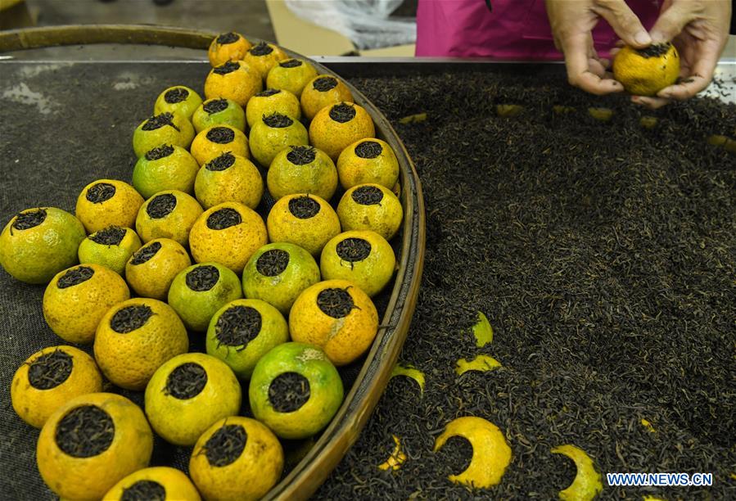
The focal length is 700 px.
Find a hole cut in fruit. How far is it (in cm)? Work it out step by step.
Pixel: (85, 431)
Edges: (56, 440), (114, 422)
Size in the image = sqrt((114 - 56)^2 + (440 - 422)^2) = 61 px
Real size: about 2.5 cm
Distance from the camera = focal length * real size / size in the image = 700 * 2.5 / 61 = 28.7 cm
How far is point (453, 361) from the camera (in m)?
0.391
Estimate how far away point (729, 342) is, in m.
0.406
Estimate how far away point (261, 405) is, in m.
0.308
